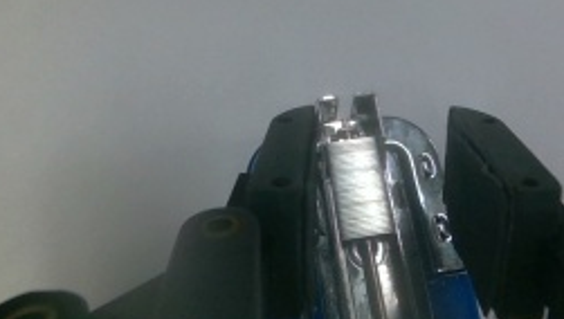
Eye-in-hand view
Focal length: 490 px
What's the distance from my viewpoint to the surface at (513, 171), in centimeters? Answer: I'd say 7.2 cm.
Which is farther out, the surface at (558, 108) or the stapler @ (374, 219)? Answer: Probably the surface at (558, 108).
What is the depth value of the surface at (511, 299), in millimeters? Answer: About 72 mm.
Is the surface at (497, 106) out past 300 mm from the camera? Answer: No.
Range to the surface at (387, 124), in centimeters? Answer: Close to 12.1 cm.
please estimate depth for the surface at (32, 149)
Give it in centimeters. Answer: Looks like 16.2 cm.
